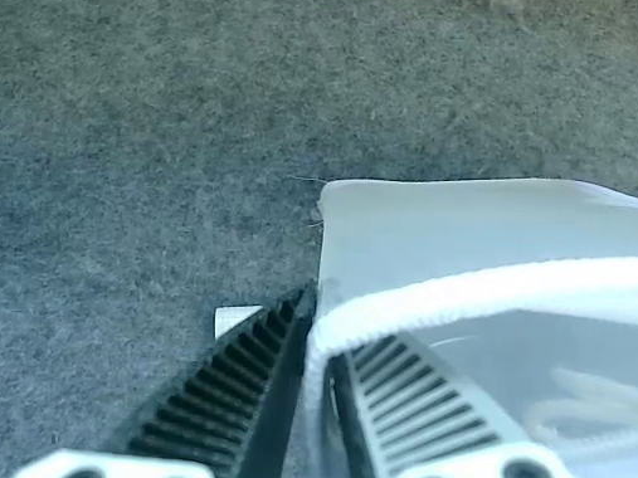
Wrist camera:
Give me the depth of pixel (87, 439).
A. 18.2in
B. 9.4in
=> B. 9.4in
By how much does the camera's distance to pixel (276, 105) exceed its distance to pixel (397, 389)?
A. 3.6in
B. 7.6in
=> B. 7.6in
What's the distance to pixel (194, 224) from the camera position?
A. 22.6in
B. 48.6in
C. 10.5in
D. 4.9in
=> C. 10.5in
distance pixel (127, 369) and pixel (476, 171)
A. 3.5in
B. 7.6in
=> B. 7.6in
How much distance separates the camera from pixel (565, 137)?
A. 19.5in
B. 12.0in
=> B. 12.0in
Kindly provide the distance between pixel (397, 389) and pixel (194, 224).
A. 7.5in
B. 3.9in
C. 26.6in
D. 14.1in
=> A. 7.5in
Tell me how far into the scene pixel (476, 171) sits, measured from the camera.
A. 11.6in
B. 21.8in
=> A. 11.6in
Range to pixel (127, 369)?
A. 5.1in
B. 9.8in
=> B. 9.8in
